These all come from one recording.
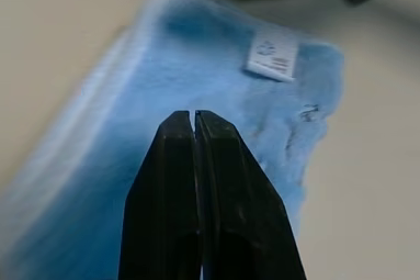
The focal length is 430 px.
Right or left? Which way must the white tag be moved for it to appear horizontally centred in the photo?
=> left
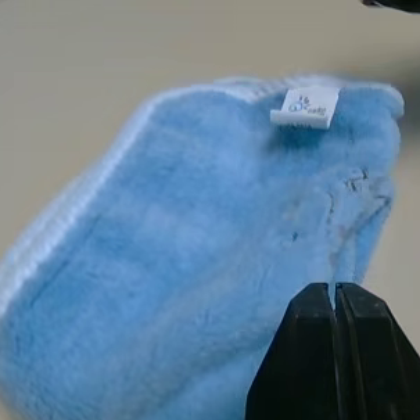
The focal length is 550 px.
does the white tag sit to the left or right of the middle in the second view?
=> right
